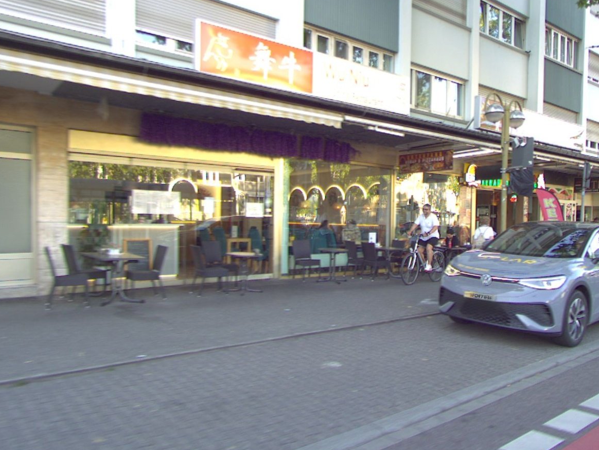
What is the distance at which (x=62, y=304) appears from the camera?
7.84 meters

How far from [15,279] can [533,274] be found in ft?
26.0

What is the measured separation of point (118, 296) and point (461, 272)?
18.0ft

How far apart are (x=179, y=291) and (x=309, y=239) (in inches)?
153

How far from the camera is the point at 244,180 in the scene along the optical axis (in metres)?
18.2

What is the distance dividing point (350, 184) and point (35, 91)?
9190 mm

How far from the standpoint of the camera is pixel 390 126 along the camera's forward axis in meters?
10.6

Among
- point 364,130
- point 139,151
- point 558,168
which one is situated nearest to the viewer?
point 139,151

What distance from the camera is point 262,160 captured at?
36.6 ft

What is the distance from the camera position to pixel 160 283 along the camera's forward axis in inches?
390

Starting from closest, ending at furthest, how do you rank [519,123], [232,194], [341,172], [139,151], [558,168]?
[139,151], [519,123], [341,172], [232,194], [558,168]

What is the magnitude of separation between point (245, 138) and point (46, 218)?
3.99m

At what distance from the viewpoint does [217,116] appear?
34.3 ft

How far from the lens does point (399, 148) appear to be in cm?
1373

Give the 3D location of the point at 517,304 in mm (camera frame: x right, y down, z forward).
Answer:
(2760, 970, 6280)

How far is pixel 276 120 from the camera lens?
10.9 m

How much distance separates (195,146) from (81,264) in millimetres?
3082

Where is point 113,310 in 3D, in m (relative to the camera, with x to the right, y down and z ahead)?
(-2.67, 1.18, 7.53)

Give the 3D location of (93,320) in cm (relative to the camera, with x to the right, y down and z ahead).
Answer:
(-271, 122, 692)

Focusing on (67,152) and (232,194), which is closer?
(67,152)

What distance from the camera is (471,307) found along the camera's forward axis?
671 cm

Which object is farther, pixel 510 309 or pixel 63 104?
pixel 63 104

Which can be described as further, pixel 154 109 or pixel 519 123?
pixel 519 123
